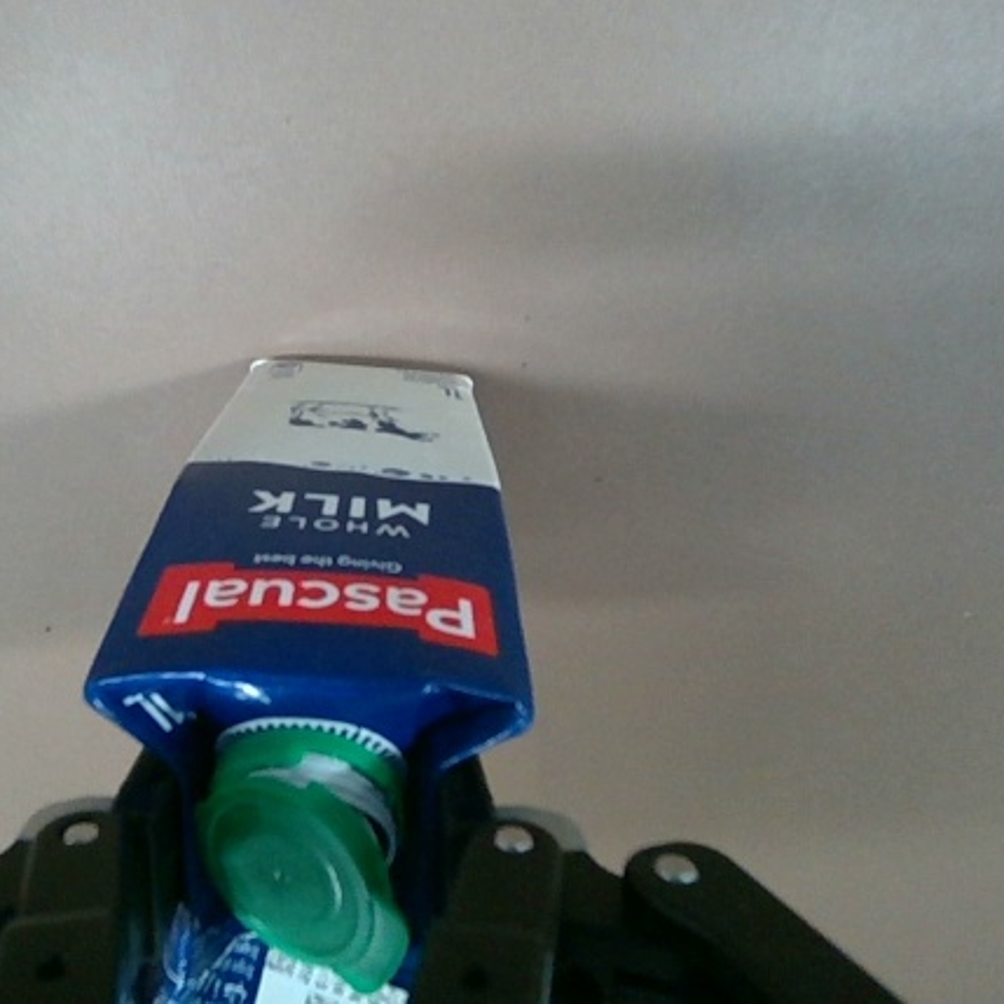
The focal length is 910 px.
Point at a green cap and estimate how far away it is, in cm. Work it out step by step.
Pixel: (296, 853)
Opposite edges: (294, 726), (308, 960)
Span in pixels = √((308 - 294)² + (960 - 726)²) = 234 px
Actual span ≈ 3.3 cm
Depth = focal length × actual span / span in pixels = 910 × 3.3 / 234 = 12.8 cm
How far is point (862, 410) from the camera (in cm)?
32.1
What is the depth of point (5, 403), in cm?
32.3
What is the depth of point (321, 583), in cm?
15.7
